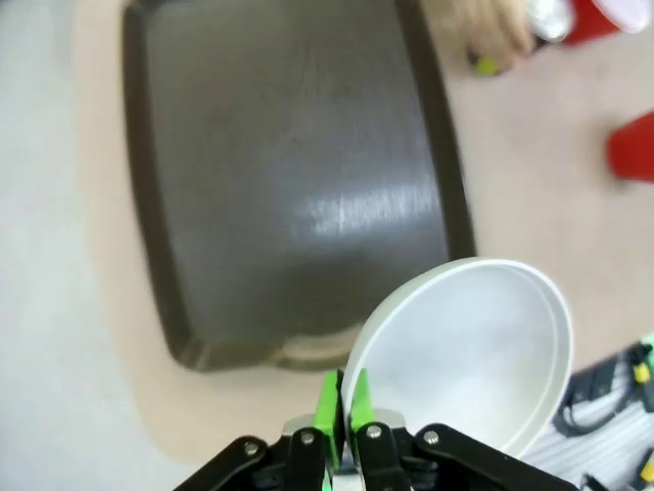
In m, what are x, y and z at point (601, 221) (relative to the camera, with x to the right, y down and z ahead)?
(0.317, -0.034, 0.344)

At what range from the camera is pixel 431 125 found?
12.71 inches

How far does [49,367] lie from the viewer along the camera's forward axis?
0.423m

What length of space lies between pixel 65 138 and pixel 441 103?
451 millimetres

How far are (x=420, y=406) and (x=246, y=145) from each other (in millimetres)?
264

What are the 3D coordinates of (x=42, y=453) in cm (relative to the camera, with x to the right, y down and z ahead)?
(-52.7, 37.5, 46.3)

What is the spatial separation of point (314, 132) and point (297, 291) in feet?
0.477

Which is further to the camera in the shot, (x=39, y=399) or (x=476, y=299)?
(x=39, y=399)

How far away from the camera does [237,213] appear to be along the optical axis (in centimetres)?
32.9

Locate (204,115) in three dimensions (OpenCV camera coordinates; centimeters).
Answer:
(-11.4, -12.8, 31.9)

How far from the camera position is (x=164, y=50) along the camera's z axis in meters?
0.311

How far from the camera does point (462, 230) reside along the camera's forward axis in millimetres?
328

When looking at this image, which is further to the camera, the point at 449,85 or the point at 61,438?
the point at 61,438

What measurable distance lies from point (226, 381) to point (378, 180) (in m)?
0.242

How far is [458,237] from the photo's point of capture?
33.1 centimetres

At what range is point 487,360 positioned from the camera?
0.148 metres

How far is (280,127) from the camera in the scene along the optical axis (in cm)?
32.3

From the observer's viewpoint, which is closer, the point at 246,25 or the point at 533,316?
the point at 533,316

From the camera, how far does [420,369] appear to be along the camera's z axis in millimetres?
149

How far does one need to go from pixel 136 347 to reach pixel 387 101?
34.6 cm

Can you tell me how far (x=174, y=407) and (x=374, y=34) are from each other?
1.409 feet

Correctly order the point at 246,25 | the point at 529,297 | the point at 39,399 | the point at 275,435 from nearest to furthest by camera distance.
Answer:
the point at 529,297 → the point at 246,25 → the point at 275,435 → the point at 39,399

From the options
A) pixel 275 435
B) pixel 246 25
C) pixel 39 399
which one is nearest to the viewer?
pixel 246 25
